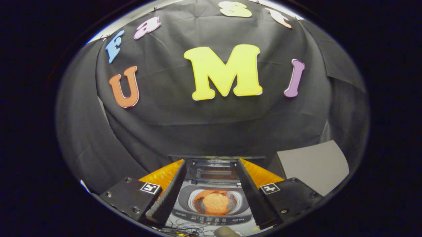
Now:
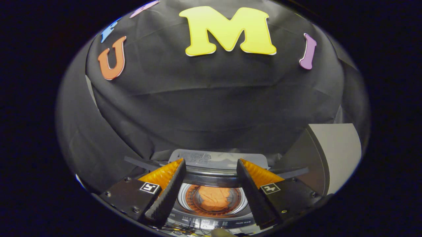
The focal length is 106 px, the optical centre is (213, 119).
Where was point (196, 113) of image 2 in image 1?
[200, 141]
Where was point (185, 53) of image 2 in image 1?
[191, 97]
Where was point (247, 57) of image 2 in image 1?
[239, 98]
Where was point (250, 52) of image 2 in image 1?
[241, 95]
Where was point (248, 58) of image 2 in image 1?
[239, 99]
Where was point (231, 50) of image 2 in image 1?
[226, 95]
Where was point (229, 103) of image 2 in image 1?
[226, 133]
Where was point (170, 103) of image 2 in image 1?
[180, 133]
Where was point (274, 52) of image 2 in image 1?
[260, 92]
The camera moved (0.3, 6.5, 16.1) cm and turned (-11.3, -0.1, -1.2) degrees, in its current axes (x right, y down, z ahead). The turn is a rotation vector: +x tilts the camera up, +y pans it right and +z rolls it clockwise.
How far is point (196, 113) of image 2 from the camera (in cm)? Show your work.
Same point in image 1: (200, 141)
Lens distortion: small
Without the rotation = (200, 141) rotated by (11.3, 0.1, 1.2) degrees = (200, 120)
Disparity in y = 120 - 113 = 7 px, too small to triangulate
Estimated depth ≈ 56.5 cm
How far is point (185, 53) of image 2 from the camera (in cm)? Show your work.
Same point in image 1: (191, 97)
Lens distortion: too large to triangulate
Estimated depth ≈ 33.3 cm
